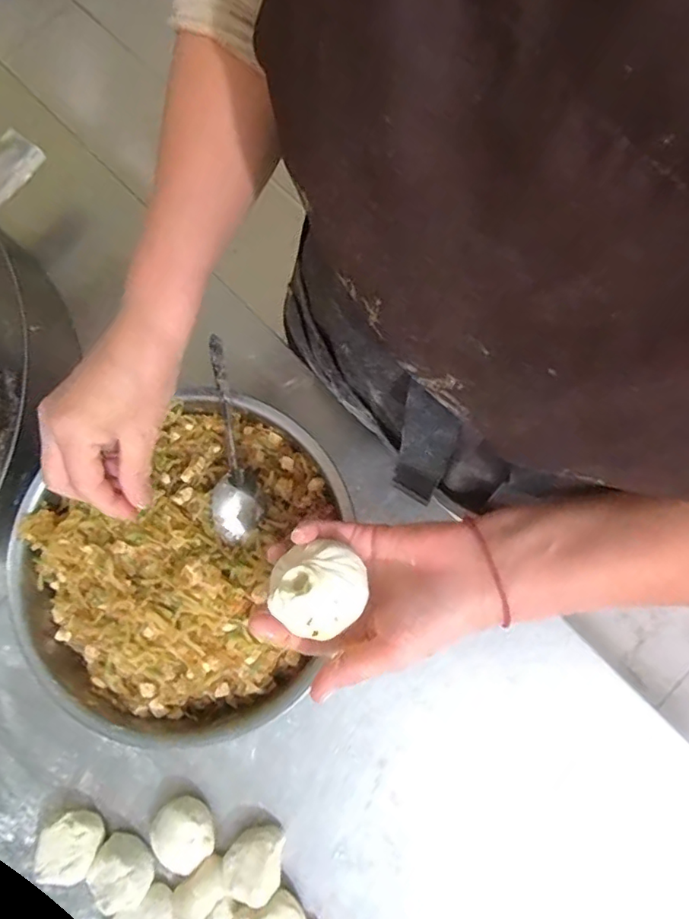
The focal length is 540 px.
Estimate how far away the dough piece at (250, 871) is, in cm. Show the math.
Opposite edges: (254, 826), (254, 909)
True span ≈ 6.5 cm
Span in pixels = 909 - 826 = 83 px
Distance = focal length · true span / span in pixels = 540 · 6.5 / 83 = 42.3 cm
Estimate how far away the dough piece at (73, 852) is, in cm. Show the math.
Opposite edges: (69, 810), (69, 886)
True span ≈ 6.0 cm
Span in pixels = 886 - 810 = 76 px
Distance = focal length · true span / span in pixels = 540 · 6.0 / 76 = 42.6 cm
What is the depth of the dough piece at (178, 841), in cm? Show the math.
Opposite edges: (183, 795), (183, 877)
True span ≈ 6.5 cm
Span in pixels = 877 - 795 = 82 px
Distance = focal length · true span / span in pixels = 540 · 6.5 / 82 = 42.8 cm
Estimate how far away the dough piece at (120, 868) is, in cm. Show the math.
Opposite edges: (140, 837), (101, 913)
True span ≈ 6.7 cm
Span in pixels = √((140 - 101)² + (913 - 837)²) = 85 px
Distance = focal length · true span / span in pixels = 540 · 6.7 / 85 = 42.6 cm
